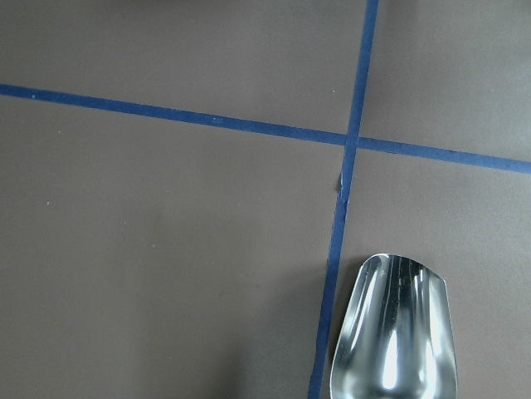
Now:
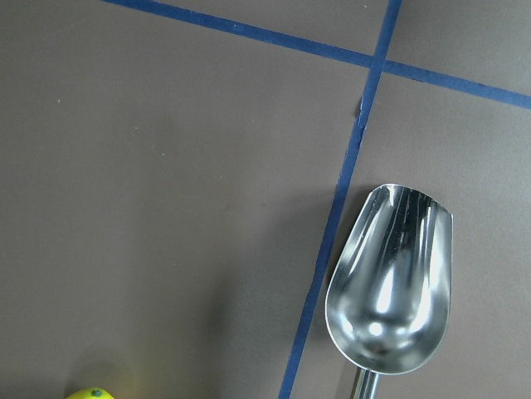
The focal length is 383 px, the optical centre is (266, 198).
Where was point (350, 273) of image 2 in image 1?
[352, 348]
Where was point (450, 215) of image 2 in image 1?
[443, 280]
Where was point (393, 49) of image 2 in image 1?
[365, 126]
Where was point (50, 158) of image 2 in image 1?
[40, 260]
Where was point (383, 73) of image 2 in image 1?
[358, 149]
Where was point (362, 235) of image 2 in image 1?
[359, 308]
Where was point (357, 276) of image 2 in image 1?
[359, 351]
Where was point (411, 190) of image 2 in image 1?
[401, 258]
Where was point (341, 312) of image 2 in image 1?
[347, 393]
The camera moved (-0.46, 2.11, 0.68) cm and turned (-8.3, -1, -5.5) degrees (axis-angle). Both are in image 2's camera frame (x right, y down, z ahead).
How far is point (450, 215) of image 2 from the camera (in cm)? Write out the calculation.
Match in image 1: (443, 280)
Lens distortion: small
Corrected for the turn = (443, 280) rotated by (8.3, 1, 5.5) degrees = (441, 240)
Disparity in y = 240 - 215 = 25 px
Pixels from centre = 240 - 198 = 42 px
Depth = (focal length · move down - pixels from centre · move ahead) / disparity = (383 · 2.11 - 42 · 0.68) / 25 = (808.13 - 28.56) / 25 = 779.57 / 25 = 31.2 cm
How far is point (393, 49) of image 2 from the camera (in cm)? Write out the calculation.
Match in image 1: (365, 126)
Lens distortion: small
Corrected for the turn = (365, 126) rotated by (8.3, 1, 5.5) degrees = (385, 77)
Disparity in y = 77 - 49 = 28 px
Pixels from centre = 77 - 198 = -121 px
Depth = (focal length · move down - pixels from centre · move ahead) / disparity = (383 · 2.11 - (-121) · 0.68) / 28 = (808.13 - (-82.28)) / 28 = 890.41 / 28 = 31.8 cm
